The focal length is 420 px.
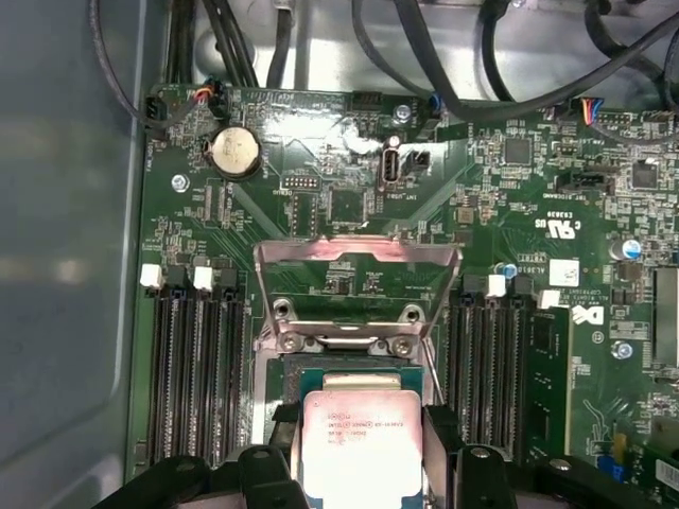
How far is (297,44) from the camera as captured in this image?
0.200 meters

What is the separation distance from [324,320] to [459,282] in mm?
61

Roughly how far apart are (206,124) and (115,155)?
40mm

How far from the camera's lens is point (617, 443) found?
174 mm

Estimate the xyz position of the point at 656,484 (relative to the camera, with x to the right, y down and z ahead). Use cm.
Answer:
(11.7, 8.3, 15.4)

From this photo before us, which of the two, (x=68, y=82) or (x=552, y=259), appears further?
(x=552, y=259)

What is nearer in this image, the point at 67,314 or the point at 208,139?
the point at 67,314

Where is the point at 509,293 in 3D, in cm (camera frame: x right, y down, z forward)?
(6.9, 1.4, 17.0)

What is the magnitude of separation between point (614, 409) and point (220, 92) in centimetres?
21.7

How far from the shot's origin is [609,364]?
0.183 m

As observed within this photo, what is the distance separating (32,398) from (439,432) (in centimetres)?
12.1

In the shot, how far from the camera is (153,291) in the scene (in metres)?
0.167

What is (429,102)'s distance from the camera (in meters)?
0.171

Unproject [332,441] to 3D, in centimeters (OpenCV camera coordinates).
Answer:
(-0.2, 6.4, 14.6)

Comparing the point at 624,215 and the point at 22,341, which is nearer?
the point at 22,341

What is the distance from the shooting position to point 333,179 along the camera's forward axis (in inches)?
7.23

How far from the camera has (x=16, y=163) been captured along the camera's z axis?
0.367 ft

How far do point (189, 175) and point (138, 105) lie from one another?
35 mm

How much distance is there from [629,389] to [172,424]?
199 mm

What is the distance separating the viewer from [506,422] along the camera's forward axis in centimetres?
17.8

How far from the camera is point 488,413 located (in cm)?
17.9
